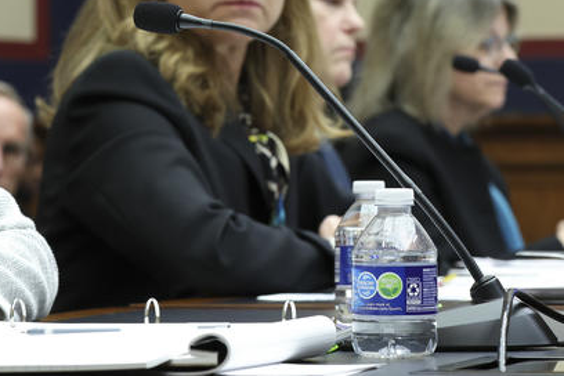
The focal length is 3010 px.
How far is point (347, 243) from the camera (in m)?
4.059
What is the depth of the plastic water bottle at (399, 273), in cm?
290.6
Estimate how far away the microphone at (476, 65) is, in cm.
741.8
